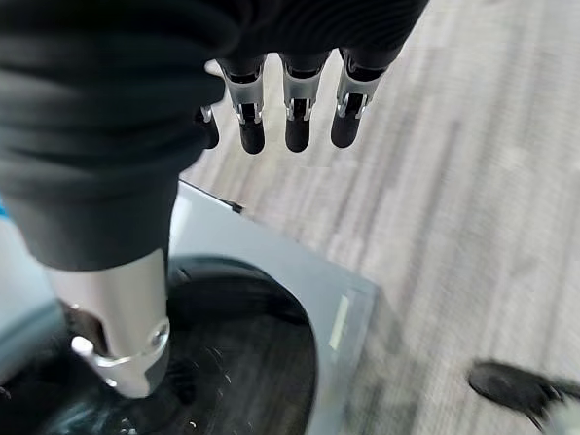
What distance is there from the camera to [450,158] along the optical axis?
2.296 feet

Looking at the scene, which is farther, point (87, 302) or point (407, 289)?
point (407, 289)

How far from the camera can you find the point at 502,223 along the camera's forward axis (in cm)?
60.3

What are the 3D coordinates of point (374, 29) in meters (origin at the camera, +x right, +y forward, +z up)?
(0.020, 0.077, 0.045)

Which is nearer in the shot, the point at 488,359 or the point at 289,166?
the point at 488,359

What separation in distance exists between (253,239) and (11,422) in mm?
277

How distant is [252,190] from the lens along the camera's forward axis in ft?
3.386

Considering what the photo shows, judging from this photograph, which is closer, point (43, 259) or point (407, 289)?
point (43, 259)

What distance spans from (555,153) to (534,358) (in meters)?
0.370

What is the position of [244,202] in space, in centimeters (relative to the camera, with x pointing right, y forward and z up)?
(-15.4, 103.1, 4.9)

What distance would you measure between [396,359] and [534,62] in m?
0.675

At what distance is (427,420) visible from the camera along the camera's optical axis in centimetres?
54.3

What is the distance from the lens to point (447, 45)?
2.658 feet

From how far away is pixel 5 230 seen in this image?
0.670ft

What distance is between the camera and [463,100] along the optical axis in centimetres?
73.2

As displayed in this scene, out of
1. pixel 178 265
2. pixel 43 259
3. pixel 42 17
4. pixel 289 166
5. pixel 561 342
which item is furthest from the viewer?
pixel 289 166

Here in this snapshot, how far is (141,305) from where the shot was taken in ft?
0.228

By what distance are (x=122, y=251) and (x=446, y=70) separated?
90.8cm

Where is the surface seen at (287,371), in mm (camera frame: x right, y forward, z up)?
(-4, 453, -231)

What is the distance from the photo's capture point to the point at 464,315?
576mm

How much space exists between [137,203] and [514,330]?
2.138 feet

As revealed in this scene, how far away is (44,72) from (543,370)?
676mm

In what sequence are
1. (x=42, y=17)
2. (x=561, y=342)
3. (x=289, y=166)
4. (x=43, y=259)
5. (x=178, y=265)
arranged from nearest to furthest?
(x=42, y=17) → (x=43, y=259) → (x=178, y=265) → (x=561, y=342) → (x=289, y=166)
